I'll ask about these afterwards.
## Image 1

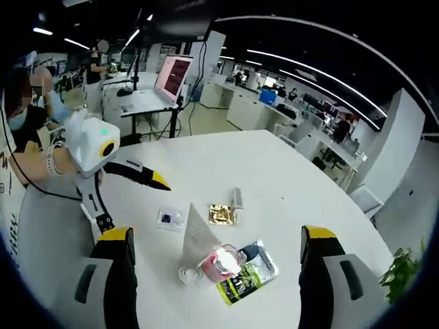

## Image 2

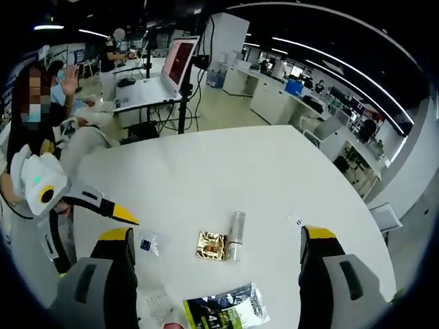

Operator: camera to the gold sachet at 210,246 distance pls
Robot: approx. 28cm
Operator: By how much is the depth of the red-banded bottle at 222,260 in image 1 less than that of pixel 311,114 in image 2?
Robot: 200cm
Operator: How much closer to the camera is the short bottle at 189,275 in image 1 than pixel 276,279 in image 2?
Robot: 9cm
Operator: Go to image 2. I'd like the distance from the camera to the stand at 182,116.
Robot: approx. 73cm
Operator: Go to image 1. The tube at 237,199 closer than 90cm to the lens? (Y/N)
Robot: Y
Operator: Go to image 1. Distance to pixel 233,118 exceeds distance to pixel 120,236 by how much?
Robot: approx. 286cm
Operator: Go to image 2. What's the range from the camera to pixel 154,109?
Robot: approx. 206cm
